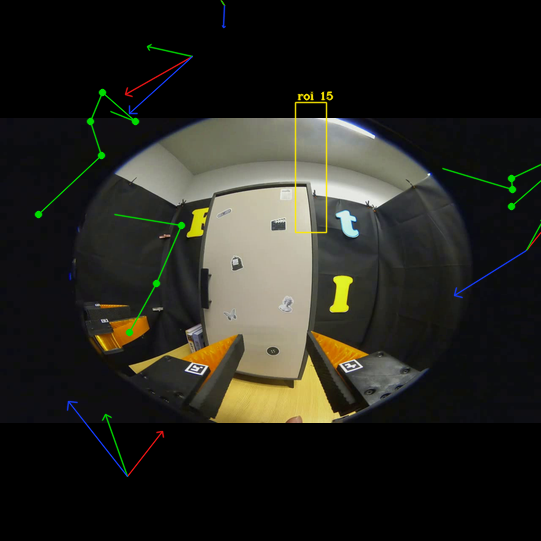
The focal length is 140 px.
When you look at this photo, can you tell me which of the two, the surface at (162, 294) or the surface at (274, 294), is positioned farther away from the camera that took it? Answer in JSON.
{"result": "surface at (162, 294)"}
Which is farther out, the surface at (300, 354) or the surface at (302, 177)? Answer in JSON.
{"result": "surface at (302, 177)"}
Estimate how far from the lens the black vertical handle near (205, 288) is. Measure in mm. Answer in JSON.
{"result_mm": 388}
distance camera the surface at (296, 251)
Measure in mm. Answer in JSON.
{"result_mm": 357}
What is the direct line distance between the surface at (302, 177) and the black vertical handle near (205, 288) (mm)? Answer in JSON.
{"result_mm": 1330}
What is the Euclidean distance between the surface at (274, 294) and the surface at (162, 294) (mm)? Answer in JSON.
{"result_mm": 1042}
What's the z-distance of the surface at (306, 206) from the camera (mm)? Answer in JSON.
{"result_mm": 355}
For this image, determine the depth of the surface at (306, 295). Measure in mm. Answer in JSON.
{"result_mm": 351}
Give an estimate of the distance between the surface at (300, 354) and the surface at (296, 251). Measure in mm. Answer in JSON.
{"result_mm": 351}
